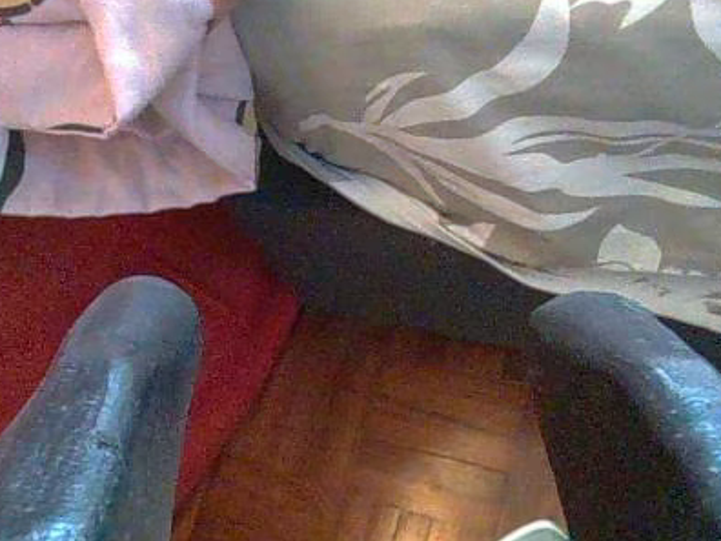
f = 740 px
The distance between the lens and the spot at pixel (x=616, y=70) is 29.0 centimeters.
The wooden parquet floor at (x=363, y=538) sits 59.9 centimeters from the camera.
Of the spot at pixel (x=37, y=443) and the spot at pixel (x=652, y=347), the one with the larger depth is the spot at pixel (x=652, y=347).
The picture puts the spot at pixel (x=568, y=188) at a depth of 35.8 centimeters.
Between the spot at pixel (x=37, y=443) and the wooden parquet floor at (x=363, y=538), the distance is 57.7 centimeters.
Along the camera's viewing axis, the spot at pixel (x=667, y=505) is 6.9 centimeters out.
